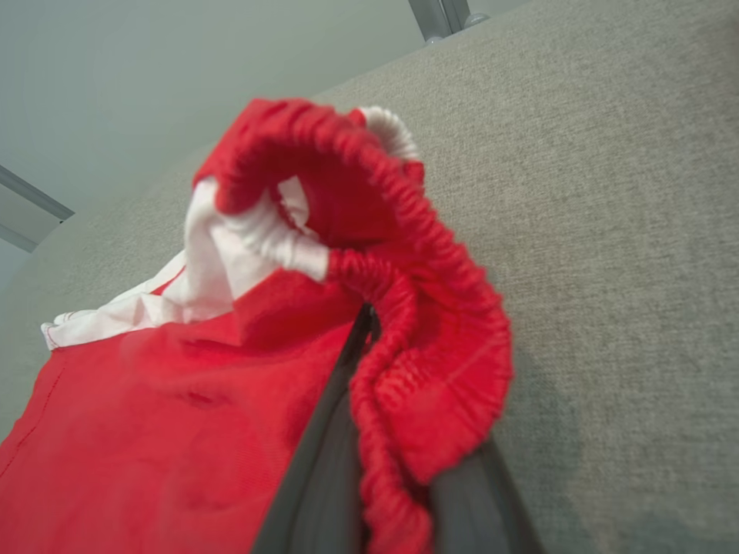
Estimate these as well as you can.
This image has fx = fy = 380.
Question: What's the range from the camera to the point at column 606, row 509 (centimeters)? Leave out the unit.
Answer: 8.8

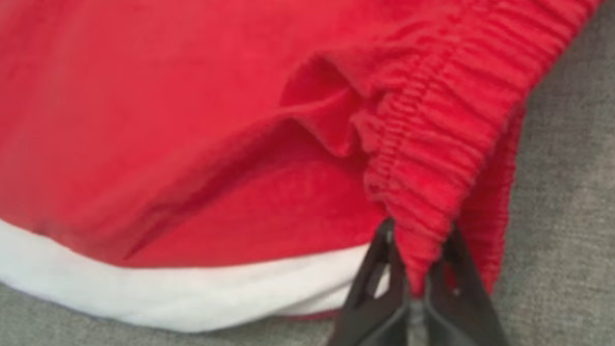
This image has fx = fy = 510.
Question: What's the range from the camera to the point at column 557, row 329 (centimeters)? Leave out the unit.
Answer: 8.7

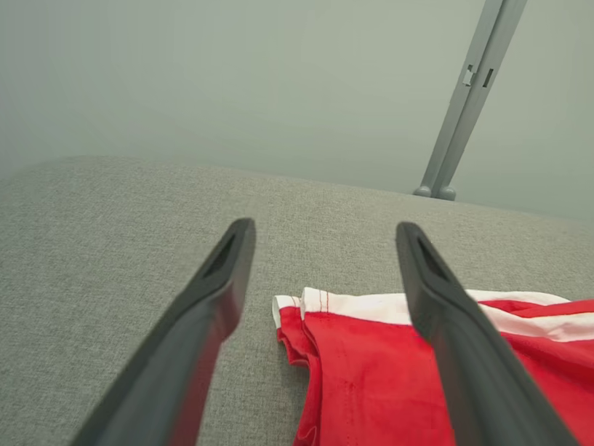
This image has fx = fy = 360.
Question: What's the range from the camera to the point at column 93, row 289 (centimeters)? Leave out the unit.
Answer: 23.7

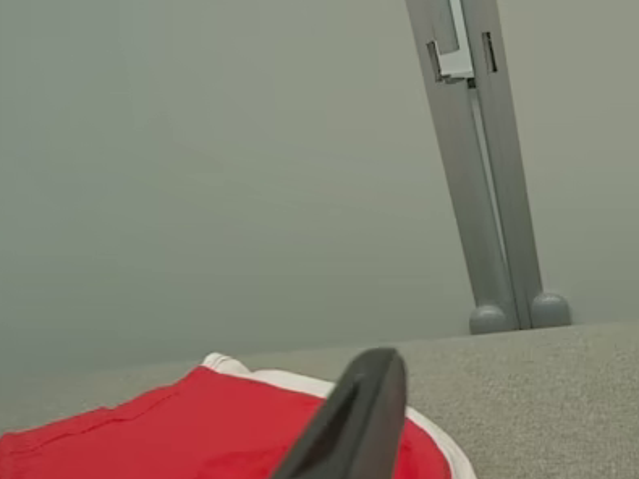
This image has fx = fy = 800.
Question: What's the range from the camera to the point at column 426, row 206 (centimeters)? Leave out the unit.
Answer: 72.5

